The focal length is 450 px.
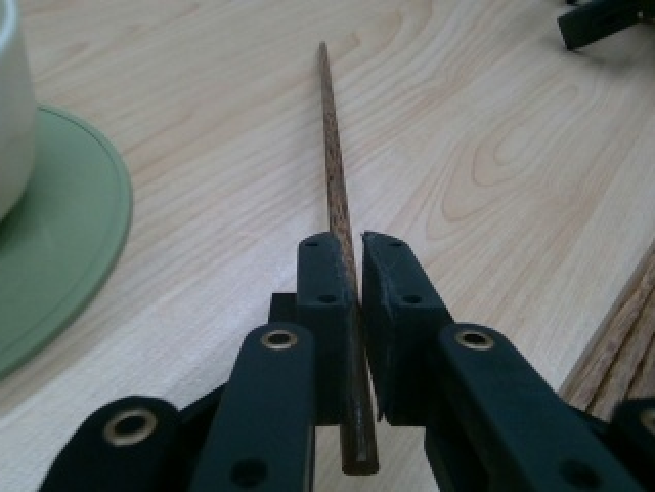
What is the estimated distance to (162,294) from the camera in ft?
0.489

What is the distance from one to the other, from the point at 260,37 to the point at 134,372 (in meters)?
0.218

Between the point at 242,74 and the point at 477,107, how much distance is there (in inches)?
5.14

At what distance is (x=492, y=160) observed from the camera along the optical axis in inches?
8.61

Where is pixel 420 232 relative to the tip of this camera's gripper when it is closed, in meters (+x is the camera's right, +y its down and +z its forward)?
(0.034, -0.013, 0.068)

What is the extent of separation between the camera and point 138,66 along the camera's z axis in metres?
0.236

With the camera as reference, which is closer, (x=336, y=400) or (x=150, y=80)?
(x=336, y=400)

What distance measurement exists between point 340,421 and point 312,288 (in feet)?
0.080

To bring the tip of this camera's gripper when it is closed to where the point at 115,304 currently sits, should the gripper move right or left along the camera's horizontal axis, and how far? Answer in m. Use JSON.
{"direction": "left", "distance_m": 0.074}

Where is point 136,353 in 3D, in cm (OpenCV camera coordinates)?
(-5.9, 3.3, 13.5)

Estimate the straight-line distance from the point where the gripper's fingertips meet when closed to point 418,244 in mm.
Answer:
72

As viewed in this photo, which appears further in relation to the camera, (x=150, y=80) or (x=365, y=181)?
(x=150, y=80)

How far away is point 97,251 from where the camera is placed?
152mm

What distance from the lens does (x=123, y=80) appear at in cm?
22.6

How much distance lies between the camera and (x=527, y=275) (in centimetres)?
17.5

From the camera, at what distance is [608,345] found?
0.155 meters

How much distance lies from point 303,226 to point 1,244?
0.354 ft

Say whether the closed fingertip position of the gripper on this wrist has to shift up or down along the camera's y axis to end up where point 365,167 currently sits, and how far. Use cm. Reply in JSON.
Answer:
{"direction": "up", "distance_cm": 4.3}

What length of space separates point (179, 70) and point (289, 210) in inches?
4.67

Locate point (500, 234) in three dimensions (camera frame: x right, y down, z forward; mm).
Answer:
(71, -5, 187)

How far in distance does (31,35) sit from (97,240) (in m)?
0.173

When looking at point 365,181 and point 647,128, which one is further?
point 647,128

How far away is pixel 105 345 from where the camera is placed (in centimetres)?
13.5

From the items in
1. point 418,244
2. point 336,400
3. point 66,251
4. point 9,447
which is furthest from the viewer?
point 418,244

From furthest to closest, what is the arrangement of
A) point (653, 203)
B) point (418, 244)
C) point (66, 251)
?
point (653, 203) > point (418, 244) > point (66, 251)

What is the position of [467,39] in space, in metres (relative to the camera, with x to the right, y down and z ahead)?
(0.093, -0.138, 0.301)

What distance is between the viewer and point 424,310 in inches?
3.07
